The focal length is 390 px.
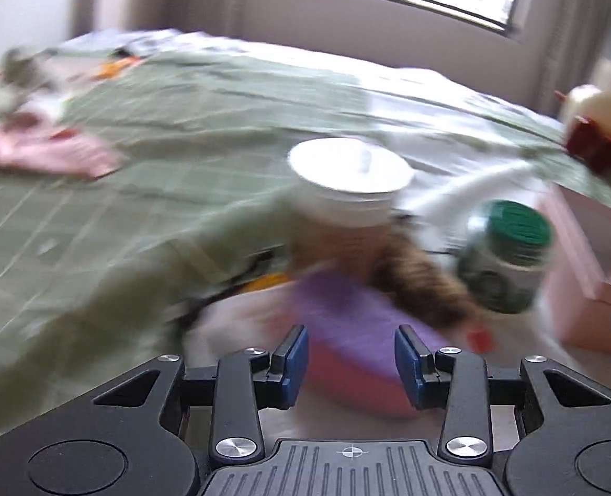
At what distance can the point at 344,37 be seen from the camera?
6.229 feet

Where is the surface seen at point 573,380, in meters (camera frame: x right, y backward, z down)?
(0.061, -0.071, 0.032)

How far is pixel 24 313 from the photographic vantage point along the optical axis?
0.20 m

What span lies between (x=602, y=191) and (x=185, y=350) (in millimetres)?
796

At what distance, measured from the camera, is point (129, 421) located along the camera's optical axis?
0.217ft

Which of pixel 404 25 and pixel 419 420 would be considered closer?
pixel 419 420

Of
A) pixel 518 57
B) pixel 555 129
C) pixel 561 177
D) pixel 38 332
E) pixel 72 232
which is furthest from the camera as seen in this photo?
pixel 518 57

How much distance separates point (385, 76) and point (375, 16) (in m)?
1.11

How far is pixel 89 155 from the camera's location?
0.38 metres

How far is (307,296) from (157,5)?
7.330ft

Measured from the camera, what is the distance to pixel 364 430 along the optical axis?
0.20 meters

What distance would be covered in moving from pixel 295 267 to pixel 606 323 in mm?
258

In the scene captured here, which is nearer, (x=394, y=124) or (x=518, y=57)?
(x=394, y=124)

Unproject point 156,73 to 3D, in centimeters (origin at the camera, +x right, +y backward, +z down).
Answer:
(-31.8, -71.4, -35.5)

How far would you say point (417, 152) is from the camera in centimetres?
54.3

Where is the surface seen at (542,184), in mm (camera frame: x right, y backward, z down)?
(398, -570, -108)

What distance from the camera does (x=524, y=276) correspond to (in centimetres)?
26.8

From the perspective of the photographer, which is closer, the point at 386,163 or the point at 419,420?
the point at 419,420

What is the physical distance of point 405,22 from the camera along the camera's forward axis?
1.81 meters

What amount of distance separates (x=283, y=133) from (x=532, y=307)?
362 mm

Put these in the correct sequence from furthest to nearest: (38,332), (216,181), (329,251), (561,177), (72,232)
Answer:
(561,177), (216,181), (72,232), (329,251), (38,332)

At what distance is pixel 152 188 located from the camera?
0.36m

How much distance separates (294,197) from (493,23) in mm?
2198
